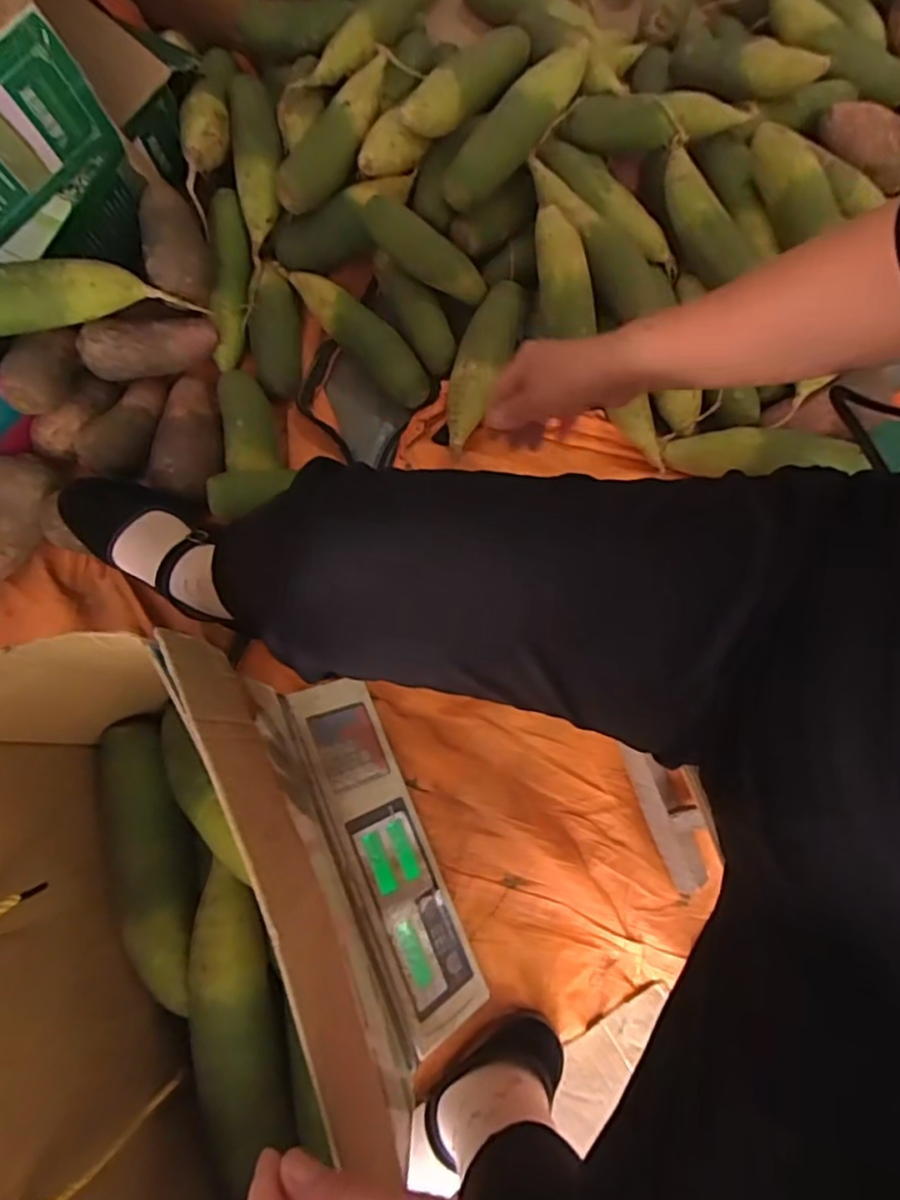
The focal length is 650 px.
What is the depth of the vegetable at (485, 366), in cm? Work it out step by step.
Edges: (518, 285), (448, 439)
Physical span ~ 19.4 cm
Apparent span = sqrt((518 - 448)**2 + (439 - 285)**2) = 169 px
Distance from the camera = focal length * physical span / apparent span = 650 * 19.4 / 169 = 74.6 cm
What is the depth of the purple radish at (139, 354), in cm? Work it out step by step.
Edges: (76, 348), (216, 343)
Physical span ~ 15.8 cm
Apparent span = sqrt((216 - 76)**2 + (348 - 343)**2) = 140 px
Distance from the camera = focal length * physical span / apparent span = 650 * 15.8 / 140 = 73.4 cm
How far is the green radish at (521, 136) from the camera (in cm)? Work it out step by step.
Edges: (582, 42), (451, 207)
Physical span ~ 23.5 cm
Apparent span = sqrt((582 - 451)**2 + (207 - 42)**2) = 211 px
Distance from the camera = focal length * physical span / apparent span = 650 * 23.5 / 211 = 72.4 cm
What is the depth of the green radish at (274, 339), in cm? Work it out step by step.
Edges: (272, 263), (272, 396)
Physical span ~ 15.8 cm
Apparent span = 396 - 263 = 133 px
Distance from the camera = focal length * physical span / apparent span = 650 * 15.8 / 133 = 77.2 cm
